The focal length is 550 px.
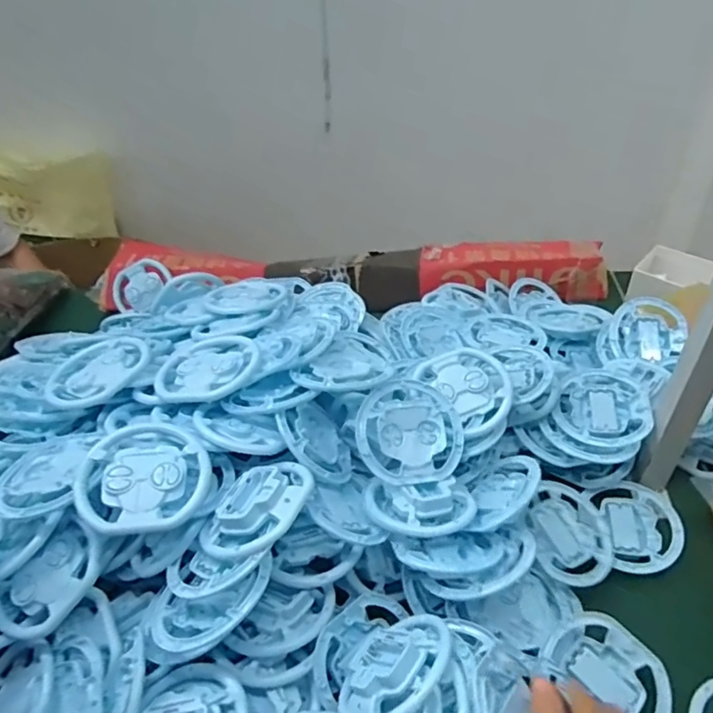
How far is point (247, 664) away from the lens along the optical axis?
45.1cm

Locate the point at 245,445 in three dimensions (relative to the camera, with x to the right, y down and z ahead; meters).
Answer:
(-0.101, 0.083, 0.511)

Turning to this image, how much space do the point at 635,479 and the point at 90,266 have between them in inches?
56.19

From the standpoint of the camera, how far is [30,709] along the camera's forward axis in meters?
0.449

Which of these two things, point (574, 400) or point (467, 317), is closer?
point (574, 400)

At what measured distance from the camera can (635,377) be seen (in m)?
0.617

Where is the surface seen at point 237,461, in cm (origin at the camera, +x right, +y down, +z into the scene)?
(-11.4, 10.2, 53.9)

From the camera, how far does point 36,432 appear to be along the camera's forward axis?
554 mm

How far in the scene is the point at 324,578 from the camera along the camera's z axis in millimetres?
475

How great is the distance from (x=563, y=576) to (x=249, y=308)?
45.4 centimetres

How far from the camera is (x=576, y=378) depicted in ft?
2.036

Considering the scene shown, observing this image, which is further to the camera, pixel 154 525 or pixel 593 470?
pixel 593 470

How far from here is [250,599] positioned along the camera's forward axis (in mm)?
422

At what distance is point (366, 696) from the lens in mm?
401

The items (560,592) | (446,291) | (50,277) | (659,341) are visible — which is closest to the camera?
(560,592)

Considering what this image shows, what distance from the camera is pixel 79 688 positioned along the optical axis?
1.486 feet

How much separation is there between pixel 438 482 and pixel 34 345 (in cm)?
59.2

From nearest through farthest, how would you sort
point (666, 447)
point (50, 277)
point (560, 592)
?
point (560, 592)
point (666, 447)
point (50, 277)

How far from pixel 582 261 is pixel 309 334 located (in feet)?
1.546

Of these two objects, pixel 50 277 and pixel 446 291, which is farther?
pixel 50 277

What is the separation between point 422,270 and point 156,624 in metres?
0.614

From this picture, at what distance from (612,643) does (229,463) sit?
0.380m

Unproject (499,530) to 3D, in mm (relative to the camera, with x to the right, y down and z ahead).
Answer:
(132, 161, 501)
